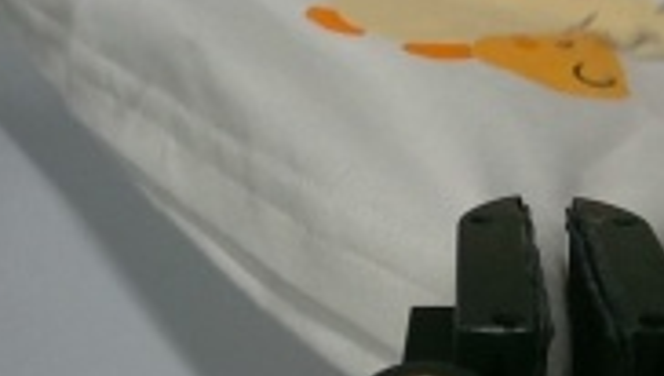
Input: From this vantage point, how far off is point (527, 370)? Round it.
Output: Point (527, 370) sits about 7 centimetres away.
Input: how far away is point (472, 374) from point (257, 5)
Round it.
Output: Estimated: 13 centimetres.
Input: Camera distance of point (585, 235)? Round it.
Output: Maybe 9 centimetres.
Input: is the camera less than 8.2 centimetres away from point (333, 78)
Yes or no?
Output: No.
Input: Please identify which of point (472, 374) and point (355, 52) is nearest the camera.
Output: Point (472, 374), by the look of it.
